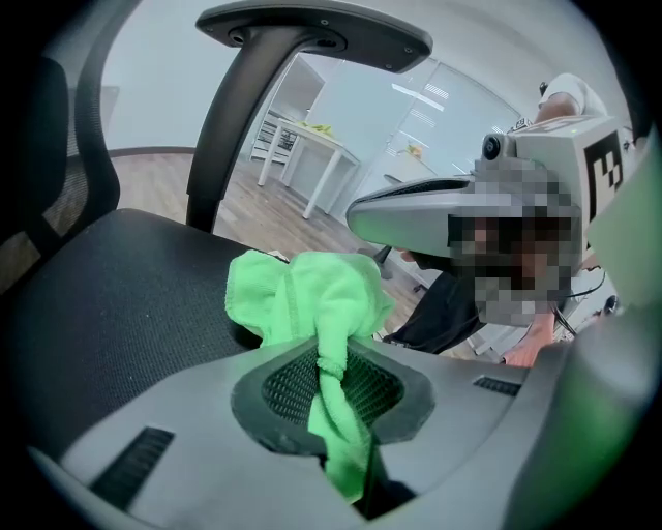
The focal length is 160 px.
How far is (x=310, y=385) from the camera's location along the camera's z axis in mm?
88

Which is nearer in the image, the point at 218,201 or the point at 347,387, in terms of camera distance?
the point at 347,387

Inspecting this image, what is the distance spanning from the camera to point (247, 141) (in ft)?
6.344

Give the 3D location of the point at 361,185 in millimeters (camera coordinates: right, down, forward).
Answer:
(381, -885, 1642)

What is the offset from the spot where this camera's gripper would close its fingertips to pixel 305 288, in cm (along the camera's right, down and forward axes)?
(-2.5, -3.4, 0.9)

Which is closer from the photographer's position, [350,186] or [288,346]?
[288,346]

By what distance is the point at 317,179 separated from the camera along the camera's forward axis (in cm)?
174.5

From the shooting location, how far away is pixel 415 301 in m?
1.361

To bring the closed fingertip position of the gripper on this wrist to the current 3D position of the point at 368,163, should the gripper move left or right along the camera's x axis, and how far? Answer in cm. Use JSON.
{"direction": "right", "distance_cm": 44.2}

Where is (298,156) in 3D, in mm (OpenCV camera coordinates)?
(-376, -1373, 1758)

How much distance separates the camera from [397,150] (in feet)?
4.450

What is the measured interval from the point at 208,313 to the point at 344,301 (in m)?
0.108

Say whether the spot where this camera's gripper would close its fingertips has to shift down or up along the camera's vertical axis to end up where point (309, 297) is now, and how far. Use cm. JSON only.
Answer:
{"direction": "up", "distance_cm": 2.8}

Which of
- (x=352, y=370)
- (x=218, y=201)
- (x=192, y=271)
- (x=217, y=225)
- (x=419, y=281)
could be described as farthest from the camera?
(x=419, y=281)

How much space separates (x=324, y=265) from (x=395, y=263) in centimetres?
182.5

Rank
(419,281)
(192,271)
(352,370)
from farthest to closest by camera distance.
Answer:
(419,281) → (192,271) → (352,370)

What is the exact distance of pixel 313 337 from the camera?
0.329 feet

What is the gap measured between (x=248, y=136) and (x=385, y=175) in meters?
2.164

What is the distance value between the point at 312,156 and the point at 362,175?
25.46 inches

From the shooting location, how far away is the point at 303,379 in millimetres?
81

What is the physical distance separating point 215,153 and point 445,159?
194.0 cm

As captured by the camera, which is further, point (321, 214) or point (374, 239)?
point (321, 214)

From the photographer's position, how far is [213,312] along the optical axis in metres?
0.105

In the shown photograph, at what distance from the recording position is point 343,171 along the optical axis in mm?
1598

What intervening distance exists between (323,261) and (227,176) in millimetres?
157

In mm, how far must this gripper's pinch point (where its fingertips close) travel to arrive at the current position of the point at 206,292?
115

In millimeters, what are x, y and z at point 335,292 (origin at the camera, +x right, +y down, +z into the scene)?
(6, 21, 114)
